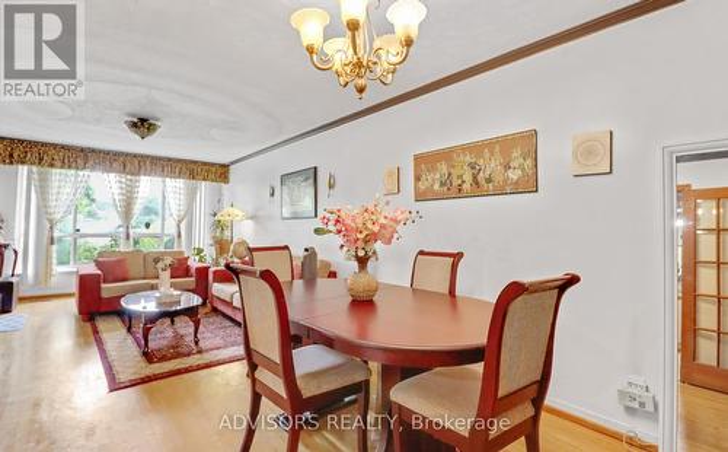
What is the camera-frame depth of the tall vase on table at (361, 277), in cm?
197.5
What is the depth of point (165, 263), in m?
3.846
